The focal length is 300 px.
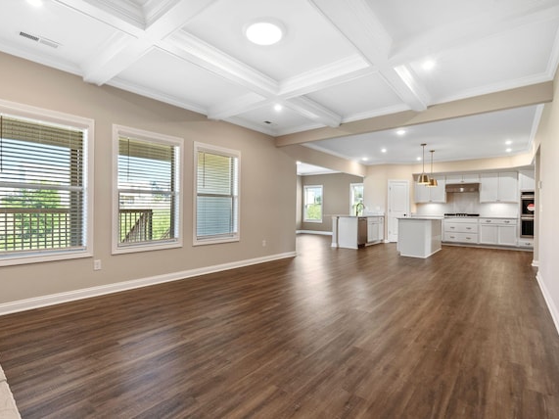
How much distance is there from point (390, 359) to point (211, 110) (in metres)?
4.29

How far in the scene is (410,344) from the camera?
2.56m

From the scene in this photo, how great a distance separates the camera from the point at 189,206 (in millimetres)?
4892

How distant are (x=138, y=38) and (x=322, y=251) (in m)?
6.30

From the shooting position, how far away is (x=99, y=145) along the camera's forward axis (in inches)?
150

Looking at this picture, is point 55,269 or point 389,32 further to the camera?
point 55,269

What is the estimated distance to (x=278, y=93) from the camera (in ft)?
13.1

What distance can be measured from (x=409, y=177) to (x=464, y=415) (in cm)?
929

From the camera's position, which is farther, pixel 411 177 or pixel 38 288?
pixel 411 177

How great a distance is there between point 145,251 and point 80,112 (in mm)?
1941

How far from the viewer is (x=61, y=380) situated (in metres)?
1.96

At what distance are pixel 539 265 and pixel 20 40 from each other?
7354mm

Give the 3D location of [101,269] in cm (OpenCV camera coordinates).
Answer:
(-226, 76, 386)

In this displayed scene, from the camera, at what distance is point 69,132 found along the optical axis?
361 centimetres

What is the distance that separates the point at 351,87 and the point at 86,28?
9.83 feet

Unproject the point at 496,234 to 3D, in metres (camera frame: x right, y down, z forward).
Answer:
(6.26, 0.72, 8.82)

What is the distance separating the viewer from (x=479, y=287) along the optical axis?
4427mm

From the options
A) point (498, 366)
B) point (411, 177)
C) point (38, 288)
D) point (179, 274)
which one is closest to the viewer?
point (498, 366)

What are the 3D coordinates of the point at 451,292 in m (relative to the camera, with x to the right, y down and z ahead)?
(2.34, 1.12, 4.16)

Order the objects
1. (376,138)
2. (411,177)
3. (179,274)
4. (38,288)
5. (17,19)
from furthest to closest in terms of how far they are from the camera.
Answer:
1. (411,177)
2. (376,138)
3. (179,274)
4. (38,288)
5. (17,19)

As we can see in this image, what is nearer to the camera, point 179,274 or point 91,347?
point 91,347

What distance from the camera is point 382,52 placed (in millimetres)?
2923

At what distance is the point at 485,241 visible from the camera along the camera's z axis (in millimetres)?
8973
